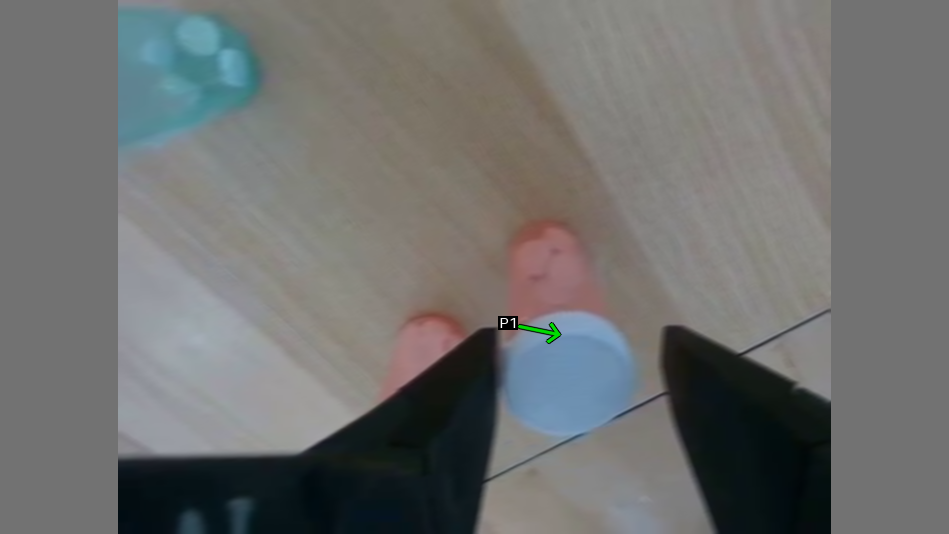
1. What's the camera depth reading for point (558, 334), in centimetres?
About 9.1 cm.
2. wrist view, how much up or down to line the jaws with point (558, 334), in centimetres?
Up by 1.1 cm.
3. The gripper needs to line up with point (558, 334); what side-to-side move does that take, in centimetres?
Left by 0.7 cm.
